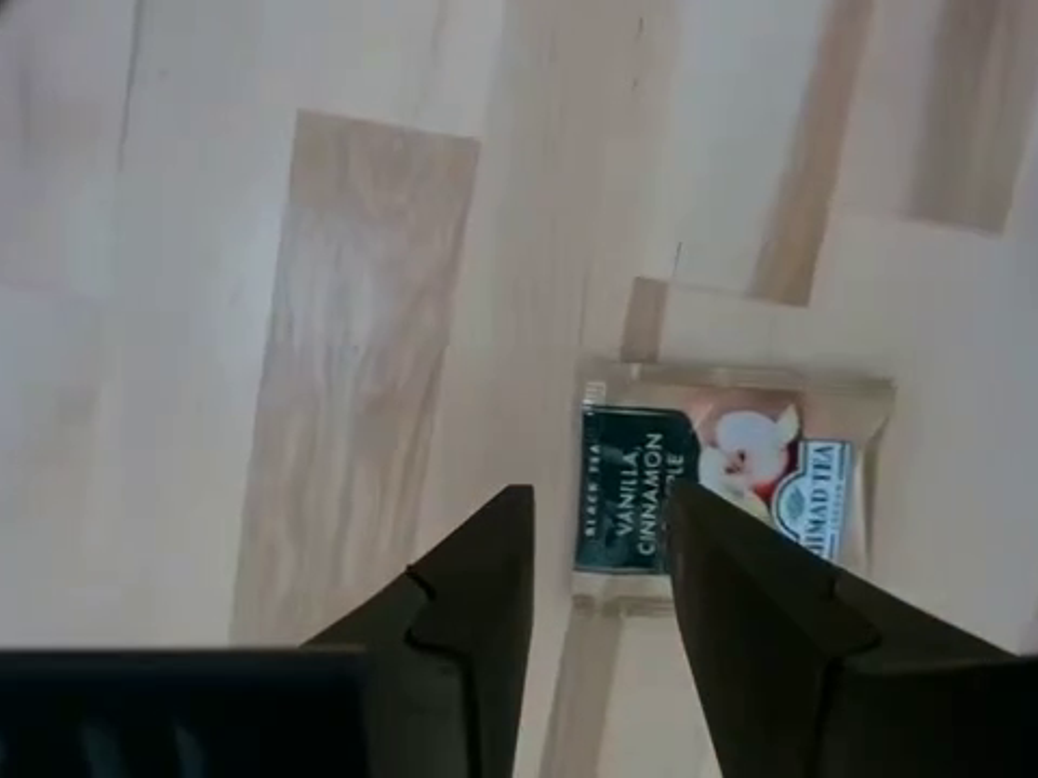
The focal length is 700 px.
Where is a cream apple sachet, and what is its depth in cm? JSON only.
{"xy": [764, 433], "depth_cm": 17.6}
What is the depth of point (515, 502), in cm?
9.7
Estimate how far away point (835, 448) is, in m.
0.176
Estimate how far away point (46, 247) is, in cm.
17.5
